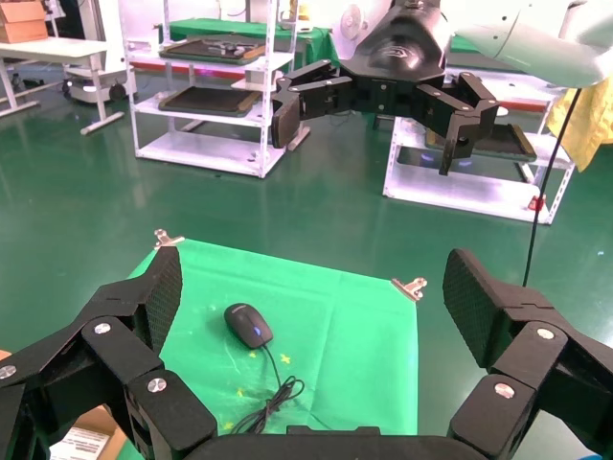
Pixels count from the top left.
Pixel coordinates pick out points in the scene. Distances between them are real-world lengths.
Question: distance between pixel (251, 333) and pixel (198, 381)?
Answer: 11.5cm

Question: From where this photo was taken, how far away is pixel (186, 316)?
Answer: 75.7cm

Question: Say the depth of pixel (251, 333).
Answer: 70.5cm

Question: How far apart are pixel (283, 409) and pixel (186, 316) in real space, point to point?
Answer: 25.8cm

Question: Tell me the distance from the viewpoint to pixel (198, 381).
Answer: 64.5cm

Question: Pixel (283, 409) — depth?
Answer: 61.6cm

